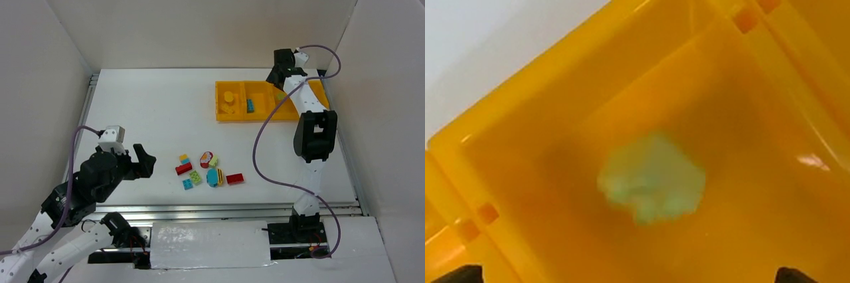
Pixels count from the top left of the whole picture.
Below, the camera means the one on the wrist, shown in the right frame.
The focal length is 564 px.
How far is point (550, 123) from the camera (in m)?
0.241
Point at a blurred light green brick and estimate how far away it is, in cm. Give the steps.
Pixel: (651, 176)
Opposite edges: (617, 152), (689, 213)
Span in the image = √((689 - 617)² + (213 - 152)²) = 94 px
Physical span ≈ 4.4 cm
Depth = focal length · physical span / span in the image = 564 · 4.4 / 94 = 26.4 cm
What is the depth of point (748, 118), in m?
0.264
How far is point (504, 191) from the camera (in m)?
0.213
